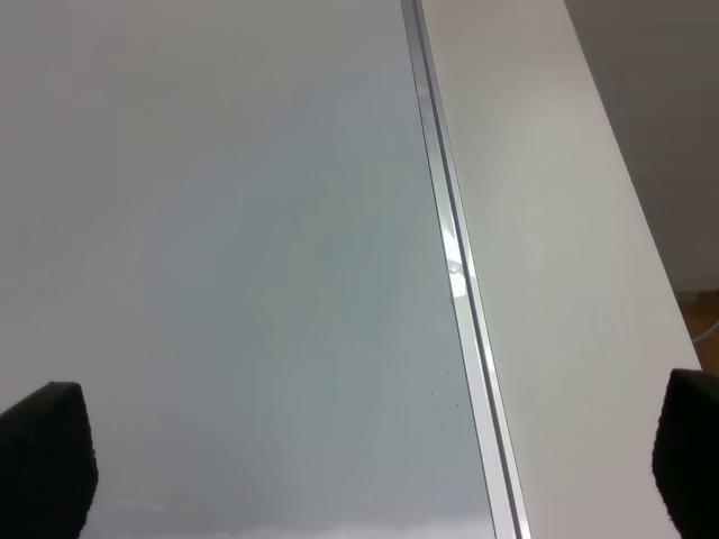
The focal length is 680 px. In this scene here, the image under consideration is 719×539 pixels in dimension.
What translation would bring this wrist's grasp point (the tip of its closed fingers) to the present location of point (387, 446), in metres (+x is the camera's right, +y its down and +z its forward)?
(0.012, 0.071, 0.274)

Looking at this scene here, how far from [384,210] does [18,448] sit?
1.360 feet

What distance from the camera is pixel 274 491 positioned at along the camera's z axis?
37.2 centimetres

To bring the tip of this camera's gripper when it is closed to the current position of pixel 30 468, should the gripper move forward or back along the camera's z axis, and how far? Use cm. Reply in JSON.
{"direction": "back", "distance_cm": 2.4}

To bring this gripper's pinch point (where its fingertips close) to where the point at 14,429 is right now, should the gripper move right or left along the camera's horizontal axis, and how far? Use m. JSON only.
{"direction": "left", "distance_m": 0.051}

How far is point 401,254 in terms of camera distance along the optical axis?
47.6cm

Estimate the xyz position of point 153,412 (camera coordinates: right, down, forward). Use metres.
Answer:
(-0.119, 0.081, 0.392)

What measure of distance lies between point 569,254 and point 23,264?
368mm

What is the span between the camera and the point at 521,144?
0.552 m

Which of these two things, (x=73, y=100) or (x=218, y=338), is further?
(x=73, y=100)

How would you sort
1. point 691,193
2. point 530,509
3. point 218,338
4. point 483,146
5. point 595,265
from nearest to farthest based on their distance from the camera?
1. point 530,509
2. point 218,338
3. point 595,265
4. point 483,146
5. point 691,193

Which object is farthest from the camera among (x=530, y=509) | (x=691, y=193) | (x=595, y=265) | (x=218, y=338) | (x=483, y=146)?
(x=691, y=193)

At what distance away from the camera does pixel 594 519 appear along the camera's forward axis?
380 mm

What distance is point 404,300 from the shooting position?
0.454m

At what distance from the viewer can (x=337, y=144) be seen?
532 mm

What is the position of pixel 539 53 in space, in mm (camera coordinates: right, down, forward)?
(162, -198, 627)

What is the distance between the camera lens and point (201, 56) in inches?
22.82

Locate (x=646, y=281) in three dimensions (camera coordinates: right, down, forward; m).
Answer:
(0.199, 0.008, 0.484)

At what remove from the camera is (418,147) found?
1.765ft

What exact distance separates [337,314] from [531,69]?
316 millimetres

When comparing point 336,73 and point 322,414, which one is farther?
point 336,73

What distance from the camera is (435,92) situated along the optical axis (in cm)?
56.8

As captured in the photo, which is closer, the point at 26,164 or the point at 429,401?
the point at 429,401

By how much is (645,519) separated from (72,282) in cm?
36.9

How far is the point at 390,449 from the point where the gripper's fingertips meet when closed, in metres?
0.282

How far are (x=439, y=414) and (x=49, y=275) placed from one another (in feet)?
0.855

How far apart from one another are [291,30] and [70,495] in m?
0.561
